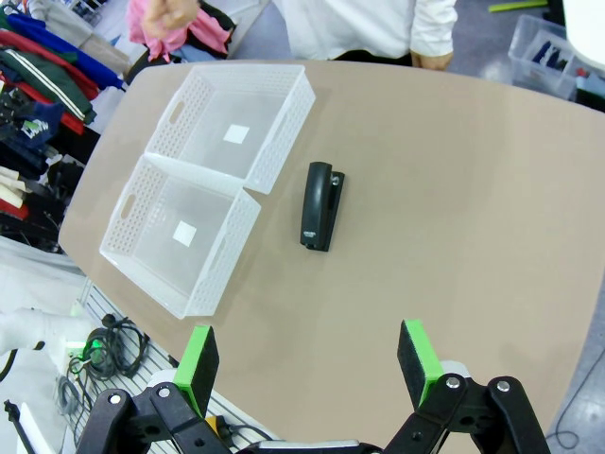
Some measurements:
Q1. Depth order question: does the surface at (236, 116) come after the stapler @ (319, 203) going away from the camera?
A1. yep

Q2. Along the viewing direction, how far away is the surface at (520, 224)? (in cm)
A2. 37.0cm

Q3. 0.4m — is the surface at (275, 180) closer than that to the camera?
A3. nope

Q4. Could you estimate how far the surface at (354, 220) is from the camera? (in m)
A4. 0.470m

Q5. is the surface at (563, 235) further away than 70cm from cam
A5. nope

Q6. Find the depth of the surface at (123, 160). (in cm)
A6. 78.7cm

